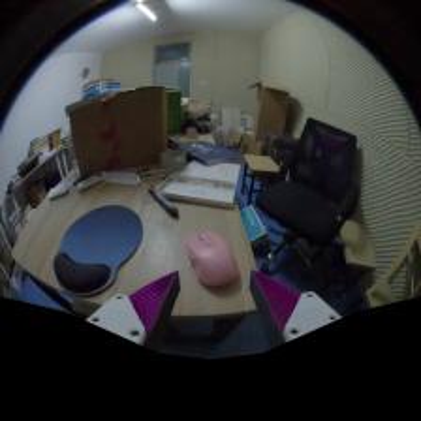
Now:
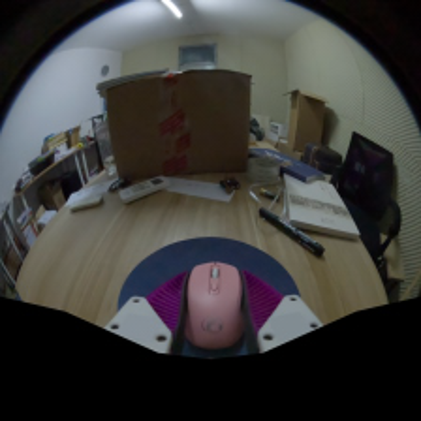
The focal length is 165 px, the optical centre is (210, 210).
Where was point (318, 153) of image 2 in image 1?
[276, 141]
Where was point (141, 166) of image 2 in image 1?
[93, 165]
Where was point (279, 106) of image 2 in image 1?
[250, 99]
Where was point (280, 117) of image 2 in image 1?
[251, 109]
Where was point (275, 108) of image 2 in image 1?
[246, 101]
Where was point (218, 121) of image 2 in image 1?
[139, 127]
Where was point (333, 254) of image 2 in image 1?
[190, 216]
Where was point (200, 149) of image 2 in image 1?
[128, 149]
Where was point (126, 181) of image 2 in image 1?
[84, 176]
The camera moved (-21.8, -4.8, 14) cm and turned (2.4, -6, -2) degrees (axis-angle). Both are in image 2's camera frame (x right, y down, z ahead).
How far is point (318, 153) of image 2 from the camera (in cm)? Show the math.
Match in image 1: (276, 141)
Lens distortion: too large to triangulate
Depth by eye: about 131.9 cm
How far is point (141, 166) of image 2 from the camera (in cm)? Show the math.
Match in image 1: (93, 165)
Lens distortion: too large to triangulate
Depth by eye: about 44.5 cm
